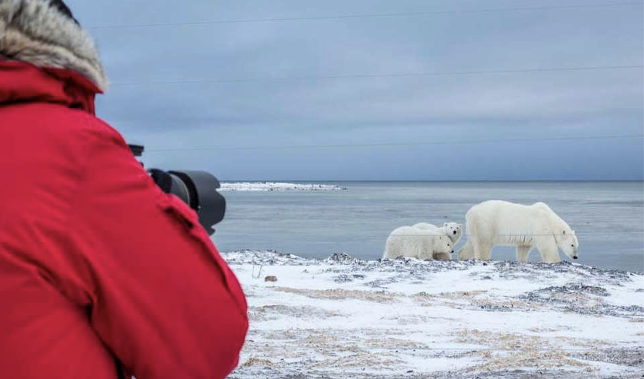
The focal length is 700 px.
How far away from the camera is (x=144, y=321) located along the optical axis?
1022 mm

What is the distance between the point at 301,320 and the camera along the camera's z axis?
22.8ft

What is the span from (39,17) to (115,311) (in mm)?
453

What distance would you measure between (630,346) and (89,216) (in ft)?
19.2

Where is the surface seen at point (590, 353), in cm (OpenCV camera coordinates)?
(210, 128, 546)

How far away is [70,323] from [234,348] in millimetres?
253

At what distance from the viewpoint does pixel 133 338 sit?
3.36 ft

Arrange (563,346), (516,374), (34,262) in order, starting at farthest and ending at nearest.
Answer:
(563,346)
(516,374)
(34,262)

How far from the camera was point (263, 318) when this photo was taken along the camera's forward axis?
6.97m

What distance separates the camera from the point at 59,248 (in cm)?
97

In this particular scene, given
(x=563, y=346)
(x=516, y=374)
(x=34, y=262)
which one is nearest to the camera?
(x=34, y=262)

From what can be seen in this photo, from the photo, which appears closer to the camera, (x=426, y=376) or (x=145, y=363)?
(x=145, y=363)

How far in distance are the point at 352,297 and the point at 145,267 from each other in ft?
25.0

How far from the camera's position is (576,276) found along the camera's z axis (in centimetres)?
1072

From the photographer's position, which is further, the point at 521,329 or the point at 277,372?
the point at 521,329

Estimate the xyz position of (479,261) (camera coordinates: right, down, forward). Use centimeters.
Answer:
(288, 131, 1279)

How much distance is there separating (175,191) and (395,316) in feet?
20.4

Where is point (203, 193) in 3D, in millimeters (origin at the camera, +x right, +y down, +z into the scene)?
(-230, 7, 1353)

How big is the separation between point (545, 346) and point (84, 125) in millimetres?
5407

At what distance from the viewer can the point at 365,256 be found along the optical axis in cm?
1705

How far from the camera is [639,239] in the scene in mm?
20734

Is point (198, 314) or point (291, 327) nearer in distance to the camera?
point (198, 314)

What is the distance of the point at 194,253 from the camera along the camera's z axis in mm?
1042
